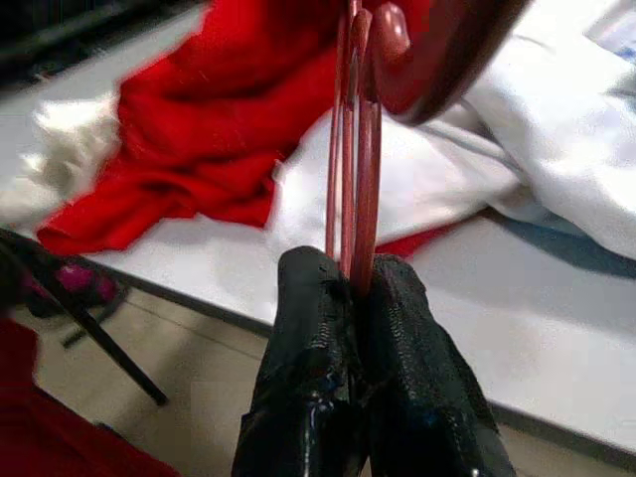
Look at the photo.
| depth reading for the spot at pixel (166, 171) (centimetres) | 28 |
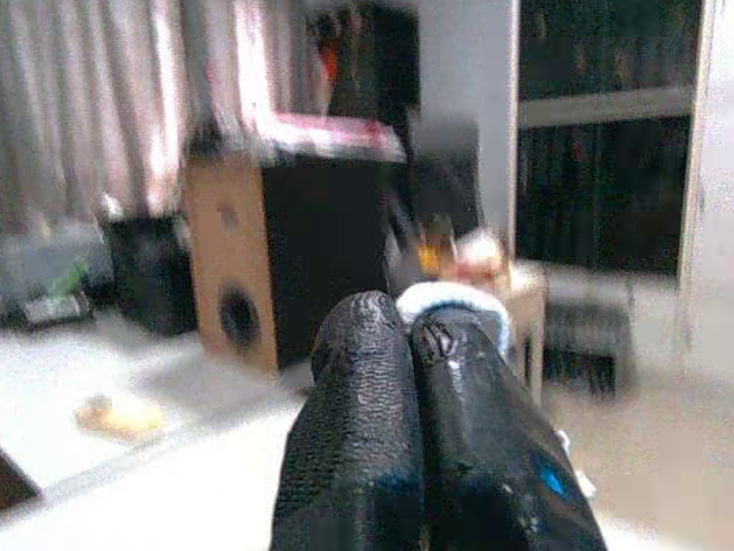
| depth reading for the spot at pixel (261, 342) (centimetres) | 88 |
